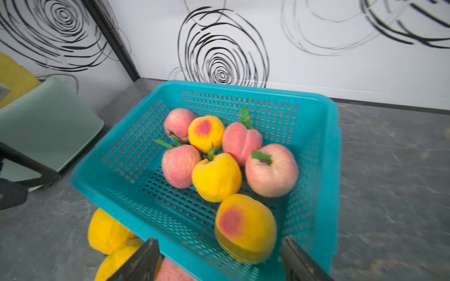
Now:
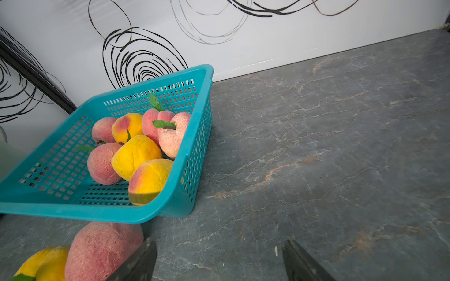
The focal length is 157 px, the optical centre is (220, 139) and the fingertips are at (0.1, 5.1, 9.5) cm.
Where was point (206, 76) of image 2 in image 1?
[330, 118]
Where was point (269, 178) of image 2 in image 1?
[377, 270]
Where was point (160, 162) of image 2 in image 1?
[260, 210]
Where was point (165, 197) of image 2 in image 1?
out of view
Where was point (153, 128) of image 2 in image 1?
[240, 149]
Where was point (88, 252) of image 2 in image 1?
out of view
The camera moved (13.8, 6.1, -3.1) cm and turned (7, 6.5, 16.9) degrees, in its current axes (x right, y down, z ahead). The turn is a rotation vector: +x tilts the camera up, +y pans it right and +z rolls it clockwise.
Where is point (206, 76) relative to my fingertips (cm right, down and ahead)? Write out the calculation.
Match in image 1: (330, 118)
Lens distortion: small
With the camera's turn undone = (330, 118) rotated by (-7, -6.5, -16.9) degrees = (297, 112)
Disparity in x = 297 − 206 = 91 px
Pixels from centre = 297 − 220 = 77 px
Depth = (focal length × move right − pixels from centre × move ahead) / disparity = (157 × 13.8 − 77 × (-3.1)) / 91 = (2166.6 − (-238.7)) / 91 = 2405.3 / 91 = 26.4 cm
Right of the camera ≈ -2.2 cm
Down from the camera ≈ -9.9 cm
Offset = (right, down, depth) − fingertips = (-2.2, -9.9, 26.4) − (0.1, 5.1, 9.5) = (-2.3, -15.0, 16.9) cm
If I closed now, would that point be between the fingertips? no
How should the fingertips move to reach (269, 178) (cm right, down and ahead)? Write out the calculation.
Match in image 1: (377, 270)
Lens distortion: small
With the camera's turn undone = (377, 270) rotated by (-7, -6.5, -16.9) degrees = (388, 238)
Disparity in x = 388 − 269 = 119 px
Pixels from centre = 388 − 220 = 168 px
Depth = (focal length × move right − pixels from centre × move ahead) / disparity = (157 × 13.8 − 168 × (-3.1)) / 119 = (2166.6 − (-520.8)) / 119 = 2687.4 / 119 = 22.6 cm
Right of the camera ≈ 7.1 cm
Down from the camera ≈ 5.1 cm
Offset = (right, down, depth) − fingertips = (7.1, 5.1, 22.6) − (0.1, 5.1, 9.5) = (7.0, 0.0, 13.1) cm
If I closed now, would that point be between the fingertips? no
